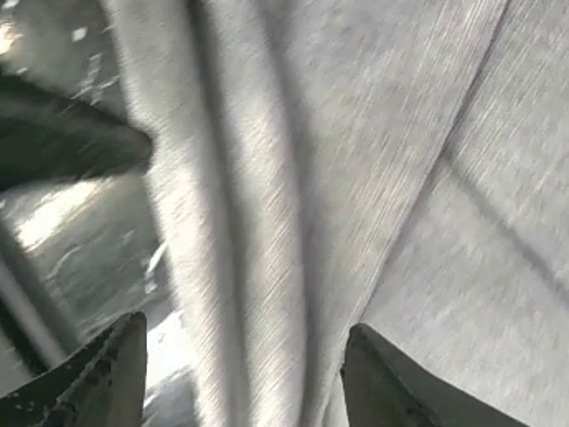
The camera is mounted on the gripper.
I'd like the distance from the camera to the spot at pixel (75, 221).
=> Roughly 0.234 meters from the viewpoint.
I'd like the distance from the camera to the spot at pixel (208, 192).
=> Roughly 0.177 meters from the viewpoint.
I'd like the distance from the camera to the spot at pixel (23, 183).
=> Roughly 0.138 meters from the viewpoint.
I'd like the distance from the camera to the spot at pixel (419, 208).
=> Roughly 0.175 meters from the viewpoint.
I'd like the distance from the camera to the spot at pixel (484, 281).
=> Roughly 0.175 meters from the viewpoint.
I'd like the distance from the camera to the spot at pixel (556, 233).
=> Roughly 0.164 meters from the viewpoint.
